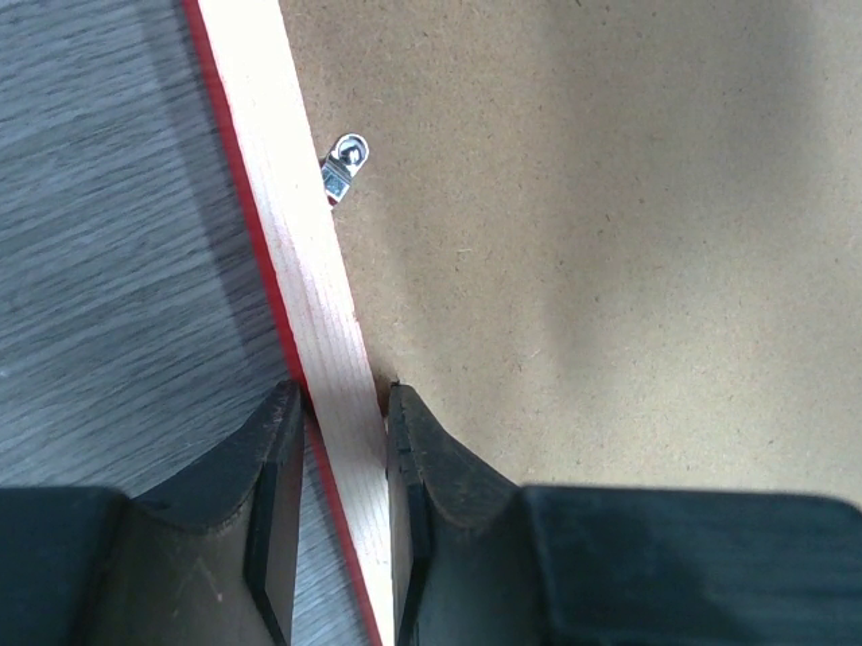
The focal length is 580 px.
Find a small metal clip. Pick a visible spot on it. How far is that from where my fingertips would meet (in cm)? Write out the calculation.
Where the fingertips would meet: pixel (341, 396), depth ≈ 14.9 cm
Small metal clip: pixel (341, 164), depth ≈ 13.7 cm
Forward = object depth - fingertip depth = 13.7 - 14.9 = -1.2 cm
Right of the fingertips ≈ 0.0 cm
Down from the fingertips ≈ -5.6 cm
Straight-line distance = √(forward² + right² + down²) = √((-1.2)² + 0.0² + (-5.6)²) = 5.7 cm
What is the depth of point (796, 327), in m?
0.201
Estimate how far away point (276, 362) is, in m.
0.146
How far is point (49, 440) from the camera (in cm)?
13.1
